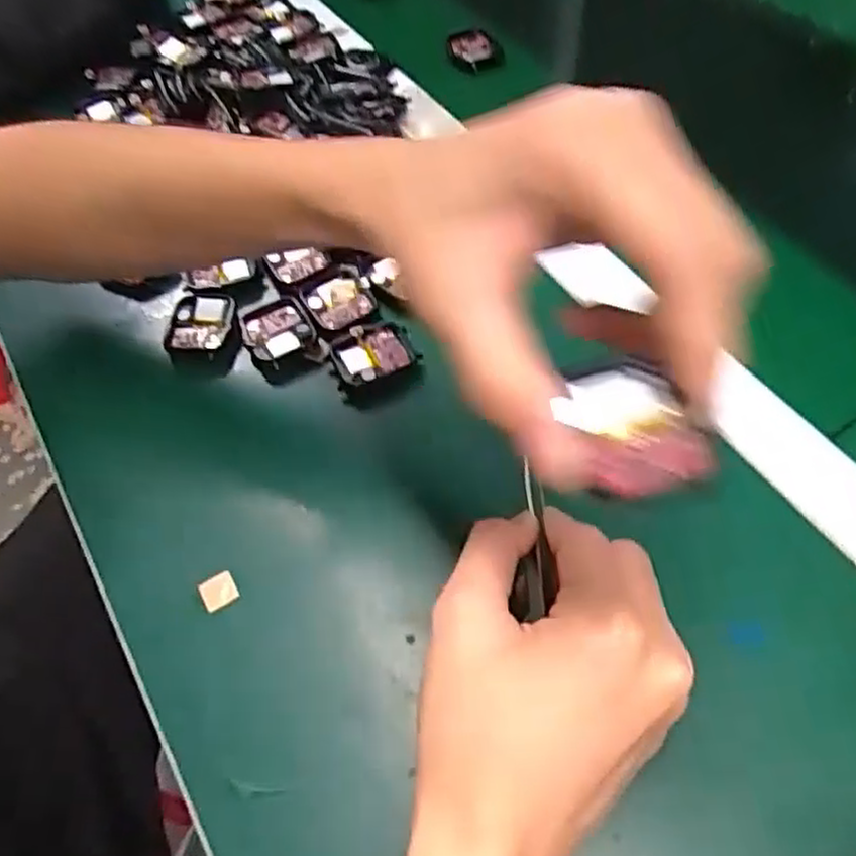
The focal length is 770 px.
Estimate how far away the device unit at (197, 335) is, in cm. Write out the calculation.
Opposite edges: (203, 293), (203, 376)
Physical size ≈ 4.9 cm
Size in pixels = 376 - 293 = 83 px
Distance from the camera = focal length · physical size / size in pixels = 770 · 4.9 / 83 = 45.5 cm
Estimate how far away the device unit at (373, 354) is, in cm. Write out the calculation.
Opposite edges: (333, 368), (408, 337)
Physical size ≈ 4.6 cm
Size in pixels = √((408 - 333)² + (368 - 337)²) = 81 px
Distance from the camera = focal length · physical size / size in pixels = 770 · 4.6 / 81 = 43.7 cm
